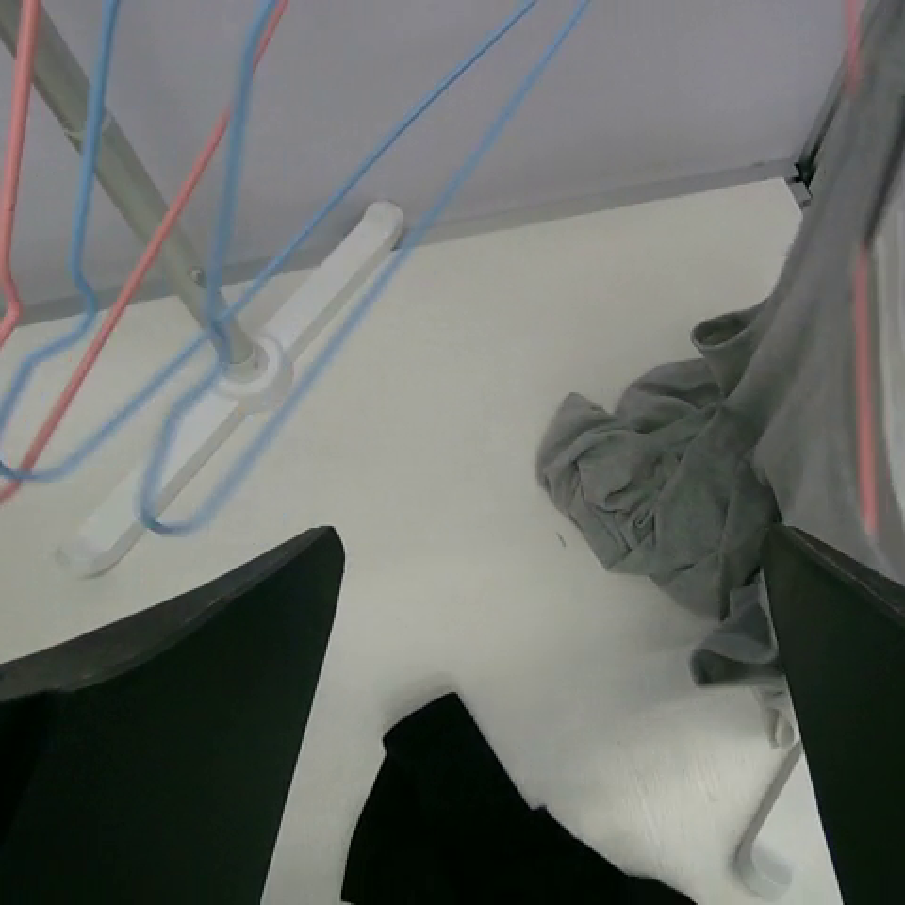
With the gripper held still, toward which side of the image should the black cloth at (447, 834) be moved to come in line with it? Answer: right
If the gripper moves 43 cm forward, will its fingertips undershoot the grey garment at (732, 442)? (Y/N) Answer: N
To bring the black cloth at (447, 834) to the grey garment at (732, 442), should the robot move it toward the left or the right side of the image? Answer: right
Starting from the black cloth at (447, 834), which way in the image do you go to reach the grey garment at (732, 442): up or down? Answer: up
